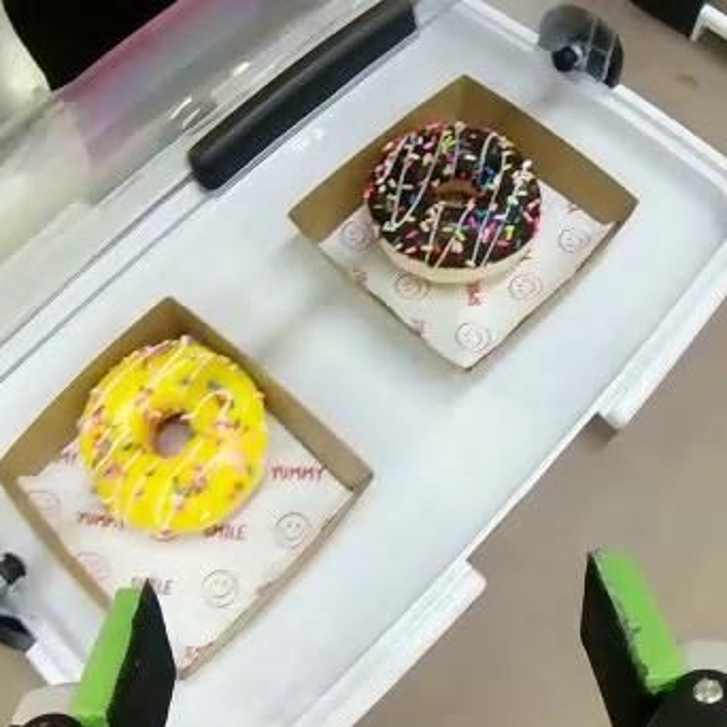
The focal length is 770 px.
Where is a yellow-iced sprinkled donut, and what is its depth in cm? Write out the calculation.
Location: (166, 494)
Edge pixels: (108, 505), (241, 373)
Apparent size = √((241 - 108)² + (505 - 373)²) = 187 px
Real size ≈ 8.9 cm
Depth = focal length × real size / apparent size = 770 × 8.9 / 187 = 36.6 cm
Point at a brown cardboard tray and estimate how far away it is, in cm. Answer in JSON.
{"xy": [464, 100], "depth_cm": 43.6}
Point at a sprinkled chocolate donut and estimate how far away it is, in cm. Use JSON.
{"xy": [453, 196], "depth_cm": 38.9}
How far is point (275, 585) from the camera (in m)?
0.340
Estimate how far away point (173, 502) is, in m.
0.341
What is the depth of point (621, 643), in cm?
10.8
